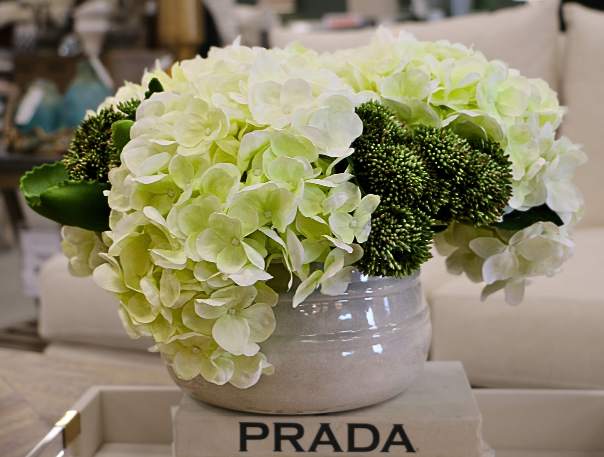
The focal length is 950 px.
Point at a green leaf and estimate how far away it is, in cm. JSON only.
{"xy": [66, 198], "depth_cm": 75.9}
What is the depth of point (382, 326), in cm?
78.2
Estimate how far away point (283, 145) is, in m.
0.694
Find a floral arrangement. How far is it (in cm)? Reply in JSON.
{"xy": [305, 185], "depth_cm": 69.9}
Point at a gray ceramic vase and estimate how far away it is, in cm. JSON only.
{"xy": [335, 351], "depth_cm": 76.7}
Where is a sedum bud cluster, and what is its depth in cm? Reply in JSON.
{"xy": [421, 186], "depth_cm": 72.1}
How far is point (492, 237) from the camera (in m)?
0.823
